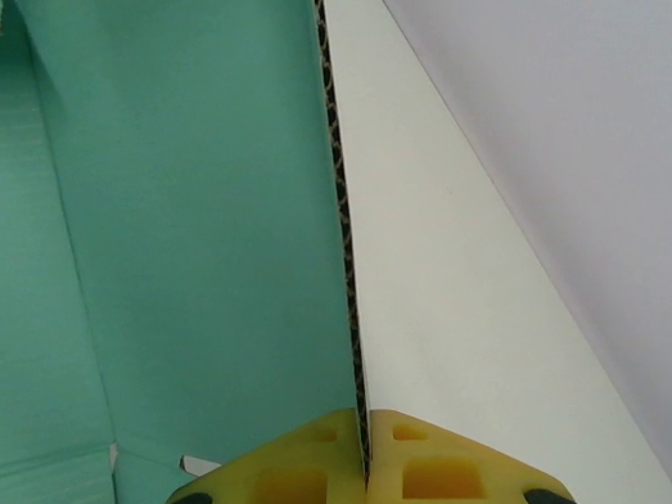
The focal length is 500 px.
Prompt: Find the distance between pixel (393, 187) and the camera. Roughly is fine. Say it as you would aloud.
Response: thirty-seven centimetres

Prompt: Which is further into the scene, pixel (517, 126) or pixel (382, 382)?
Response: pixel (517, 126)

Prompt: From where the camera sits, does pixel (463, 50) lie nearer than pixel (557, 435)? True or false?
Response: false

